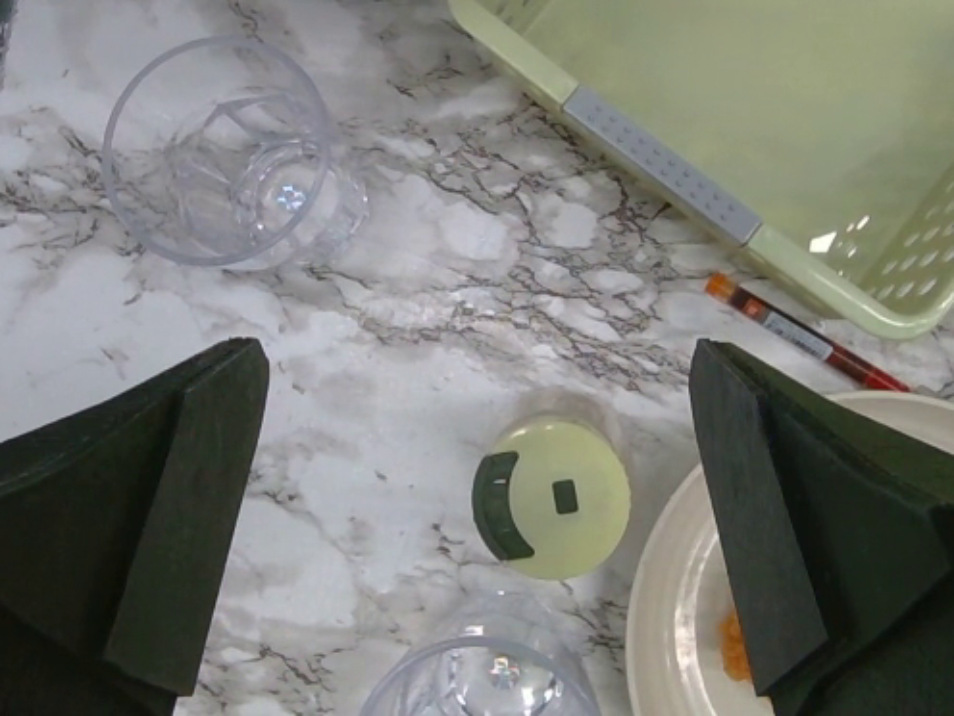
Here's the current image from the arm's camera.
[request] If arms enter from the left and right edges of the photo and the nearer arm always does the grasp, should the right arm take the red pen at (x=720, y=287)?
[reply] Yes.
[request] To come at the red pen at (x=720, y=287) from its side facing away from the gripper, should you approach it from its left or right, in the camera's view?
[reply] Right.
